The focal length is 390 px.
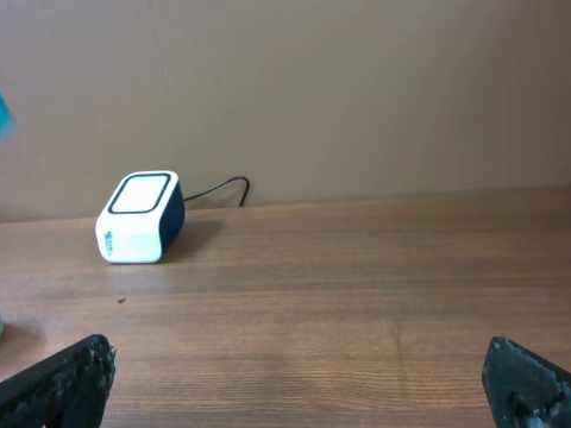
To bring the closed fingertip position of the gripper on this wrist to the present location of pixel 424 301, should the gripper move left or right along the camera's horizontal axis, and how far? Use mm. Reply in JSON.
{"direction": "right", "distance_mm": 139}

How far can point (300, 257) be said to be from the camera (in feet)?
1.606

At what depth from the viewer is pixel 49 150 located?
644mm

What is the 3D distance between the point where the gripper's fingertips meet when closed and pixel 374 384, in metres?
0.243

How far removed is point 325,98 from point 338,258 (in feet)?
0.807

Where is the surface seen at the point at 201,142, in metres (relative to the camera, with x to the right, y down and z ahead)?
(-0.132, -0.114, 0.617)

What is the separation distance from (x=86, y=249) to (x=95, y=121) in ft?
0.663

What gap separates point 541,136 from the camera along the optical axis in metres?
0.570

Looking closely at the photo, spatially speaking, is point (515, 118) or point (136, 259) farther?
point (515, 118)

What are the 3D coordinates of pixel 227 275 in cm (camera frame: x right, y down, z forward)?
(-6.9, 7.4, 47.0)

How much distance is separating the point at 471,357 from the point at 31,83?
691 mm

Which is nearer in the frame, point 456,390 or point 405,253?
point 456,390

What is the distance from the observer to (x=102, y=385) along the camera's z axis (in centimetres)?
9.3

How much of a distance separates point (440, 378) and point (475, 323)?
0.077m

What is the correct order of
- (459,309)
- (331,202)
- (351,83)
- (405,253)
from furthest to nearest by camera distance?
(331,202) > (351,83) > (405,253) > (459,309)

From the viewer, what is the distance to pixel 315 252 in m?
0.498

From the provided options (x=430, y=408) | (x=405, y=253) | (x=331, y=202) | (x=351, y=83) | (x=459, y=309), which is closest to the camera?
(x=430, y=408)

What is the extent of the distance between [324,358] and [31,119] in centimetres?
59.2

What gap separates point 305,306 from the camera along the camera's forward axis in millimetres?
403

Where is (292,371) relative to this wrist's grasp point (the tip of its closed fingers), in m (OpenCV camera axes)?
(0.003, 0.099, 0.232)

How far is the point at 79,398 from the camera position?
0.273 ft

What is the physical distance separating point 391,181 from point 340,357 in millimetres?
358

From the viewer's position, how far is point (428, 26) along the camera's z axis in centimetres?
51.9

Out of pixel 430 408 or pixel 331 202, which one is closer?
pixel 430 408

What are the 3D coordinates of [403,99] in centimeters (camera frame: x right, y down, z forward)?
(17.6, -17.0, 56.3)

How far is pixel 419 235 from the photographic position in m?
0.508

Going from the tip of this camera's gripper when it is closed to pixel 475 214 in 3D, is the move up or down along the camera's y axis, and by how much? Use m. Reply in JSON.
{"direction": "up", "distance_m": 0.034}
